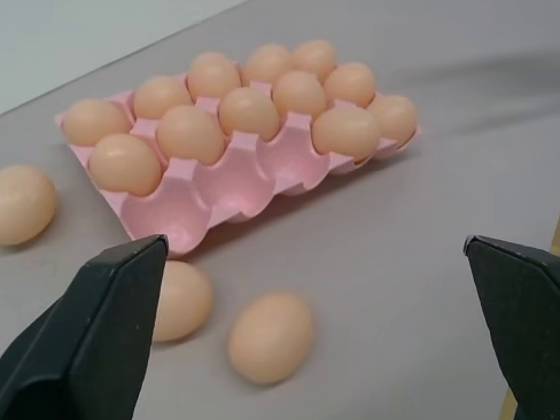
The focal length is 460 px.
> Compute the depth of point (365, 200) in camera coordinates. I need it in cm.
about 31.9 centimetres
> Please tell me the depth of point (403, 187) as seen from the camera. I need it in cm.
about 33.3 centimetres
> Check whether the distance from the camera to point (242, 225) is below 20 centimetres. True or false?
false
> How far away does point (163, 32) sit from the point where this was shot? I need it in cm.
about 43.7 centimetres
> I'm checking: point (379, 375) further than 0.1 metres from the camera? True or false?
true
